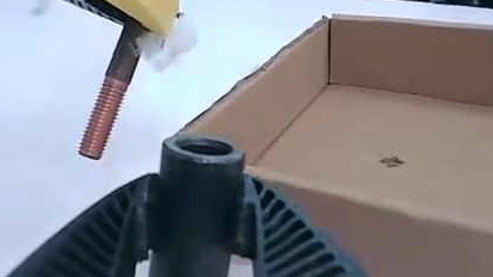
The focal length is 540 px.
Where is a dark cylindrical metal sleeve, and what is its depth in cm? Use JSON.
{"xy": [191, 222], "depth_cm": 11.7}
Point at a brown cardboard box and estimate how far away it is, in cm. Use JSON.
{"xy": [421, 139], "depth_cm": 26.5}
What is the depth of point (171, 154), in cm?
11.7
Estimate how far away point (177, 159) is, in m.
0.115
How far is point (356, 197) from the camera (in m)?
0.164
